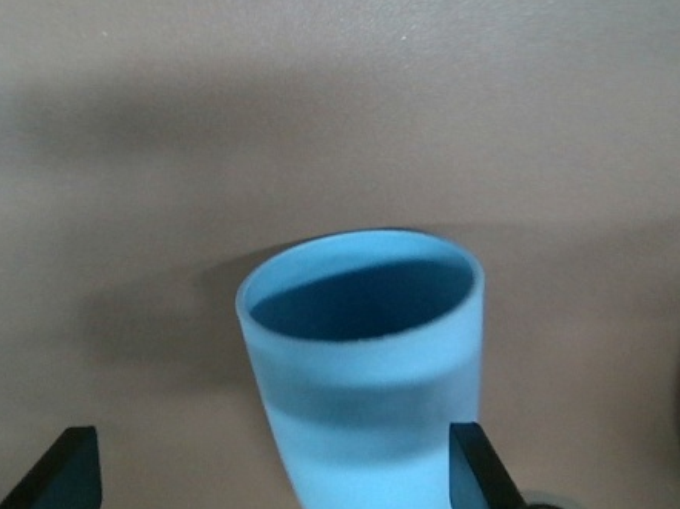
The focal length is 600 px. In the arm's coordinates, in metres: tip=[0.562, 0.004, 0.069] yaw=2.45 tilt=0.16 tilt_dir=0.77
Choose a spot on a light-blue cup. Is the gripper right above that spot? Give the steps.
Light-blue cup: at (360, 322)
Spot straight below the gripper: (279, 398)
Gap right in the picture: about 0.029 m
Gap up in the picture: about 0.003 m
Picture right, in the arm's axes = (cos(yaw), sin(yaw)) = (cos(2.45), sin(2.45)) = (-0.770, 0.638)
Picture up, in the arm's axes = (-sin(yaw), cos(yaw)) = (-0.638, -0.770)
Move = gap right * picture right + gap up * picture up = 0.029 * (-0.770, 0.638) + 0.003 * (-0.638, -0.770) = (-0.024, 0.016) m
New position = tip + move = (0.562, 0.004) + (-0.024, 0.016) = (0.538, 0.020) m
Distance to move = sqrt((-0.024)^2 + 0.016^2) = 0.029 m
Lined up (within 0.02 m)? 0.029 >= 0.02, so no
